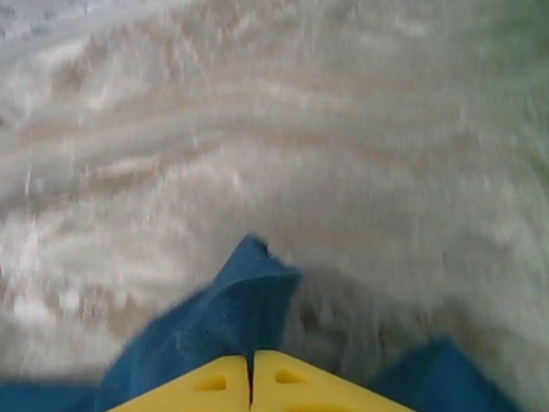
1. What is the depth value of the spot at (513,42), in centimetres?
26.2 centimetres.
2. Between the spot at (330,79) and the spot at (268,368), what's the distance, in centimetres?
It comes to 23.2 centimetres.
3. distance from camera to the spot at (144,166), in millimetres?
322 millimetres, roughly.
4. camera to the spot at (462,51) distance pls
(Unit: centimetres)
Roughly 27.0 centimetres from the viewpoint.
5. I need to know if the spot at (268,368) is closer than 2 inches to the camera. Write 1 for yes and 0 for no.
0
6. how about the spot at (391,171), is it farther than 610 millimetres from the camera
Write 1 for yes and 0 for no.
0
